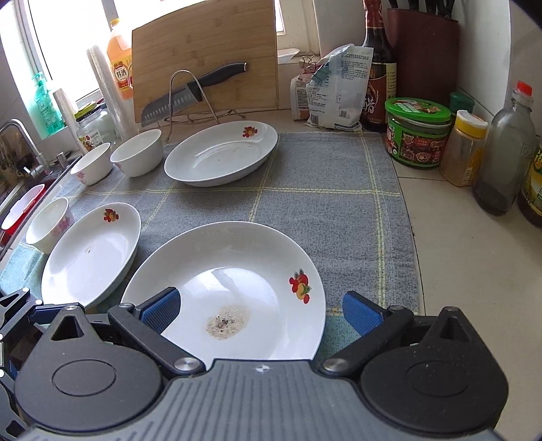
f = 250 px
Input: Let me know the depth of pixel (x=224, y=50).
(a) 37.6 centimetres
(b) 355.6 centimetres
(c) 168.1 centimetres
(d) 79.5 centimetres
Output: a
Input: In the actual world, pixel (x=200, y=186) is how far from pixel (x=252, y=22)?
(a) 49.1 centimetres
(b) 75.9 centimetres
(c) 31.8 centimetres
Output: c
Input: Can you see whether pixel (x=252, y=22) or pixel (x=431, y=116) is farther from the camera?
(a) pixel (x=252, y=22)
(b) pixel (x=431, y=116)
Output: a
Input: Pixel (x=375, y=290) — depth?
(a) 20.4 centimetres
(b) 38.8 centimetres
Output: a
